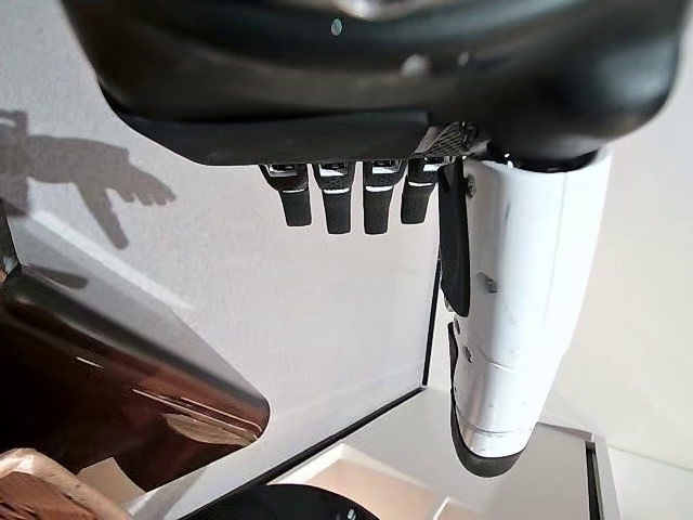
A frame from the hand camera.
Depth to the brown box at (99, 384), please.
Its depth is about 23.7 cm.
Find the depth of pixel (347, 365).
Looks like 98.7 cm.
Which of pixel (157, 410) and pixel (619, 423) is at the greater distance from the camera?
Probably pixel (619, 423).
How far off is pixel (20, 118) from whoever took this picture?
It's roughly 40.7 cm from the lens.
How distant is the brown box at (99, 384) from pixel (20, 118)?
Roughly 37.4 cm in a straight line.
